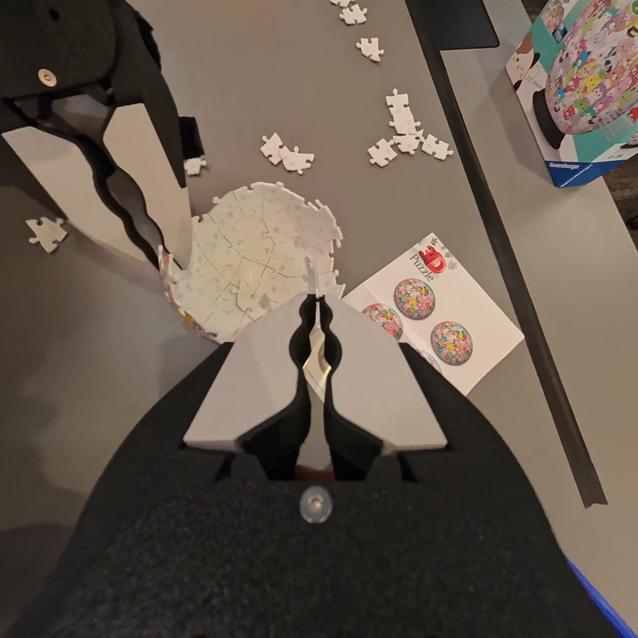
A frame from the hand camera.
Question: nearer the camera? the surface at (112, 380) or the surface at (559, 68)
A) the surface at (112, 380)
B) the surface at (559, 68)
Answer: A

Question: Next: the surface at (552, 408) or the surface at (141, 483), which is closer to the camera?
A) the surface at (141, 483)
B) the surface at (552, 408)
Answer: A

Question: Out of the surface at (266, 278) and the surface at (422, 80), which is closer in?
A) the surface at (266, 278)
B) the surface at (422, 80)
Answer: A

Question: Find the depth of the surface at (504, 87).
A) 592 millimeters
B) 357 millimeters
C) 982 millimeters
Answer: B

